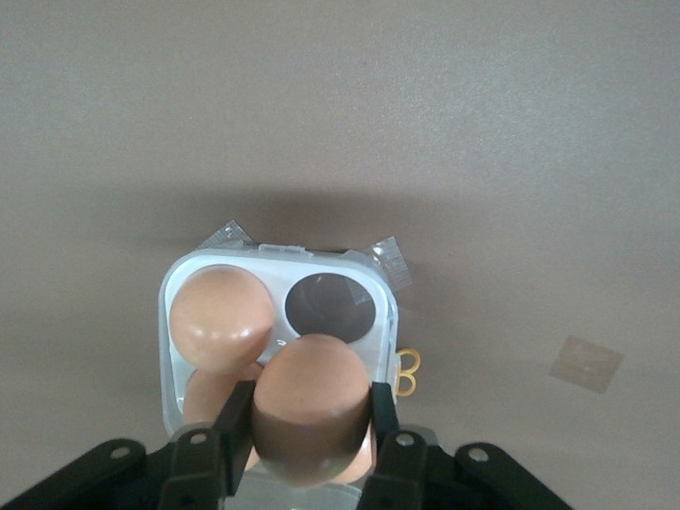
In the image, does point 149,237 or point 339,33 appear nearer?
point 339,33

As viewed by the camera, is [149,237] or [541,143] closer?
[541,143]

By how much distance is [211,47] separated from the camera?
18.7cm

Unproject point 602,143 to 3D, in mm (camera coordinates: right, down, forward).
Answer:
(115, -50, 180)

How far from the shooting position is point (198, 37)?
0.19m

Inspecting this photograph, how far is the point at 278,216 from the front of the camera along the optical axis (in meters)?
0.20

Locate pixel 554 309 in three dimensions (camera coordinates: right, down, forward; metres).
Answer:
(0.102, 0.026, 0.197)

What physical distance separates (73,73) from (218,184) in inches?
3.41

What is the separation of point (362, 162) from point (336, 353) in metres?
0.09

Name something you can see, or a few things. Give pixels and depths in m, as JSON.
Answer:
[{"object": "egg", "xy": [311, 396], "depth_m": 0.137}]

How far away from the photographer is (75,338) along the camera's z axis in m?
0.23

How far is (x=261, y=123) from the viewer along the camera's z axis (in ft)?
0.63

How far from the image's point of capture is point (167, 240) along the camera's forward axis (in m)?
0.21

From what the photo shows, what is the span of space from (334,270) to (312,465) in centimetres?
7.4

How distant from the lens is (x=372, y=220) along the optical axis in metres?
0.20

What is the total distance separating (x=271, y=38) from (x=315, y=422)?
0.533ft

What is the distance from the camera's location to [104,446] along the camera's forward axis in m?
0.11

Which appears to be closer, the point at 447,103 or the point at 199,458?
the point at 199,458
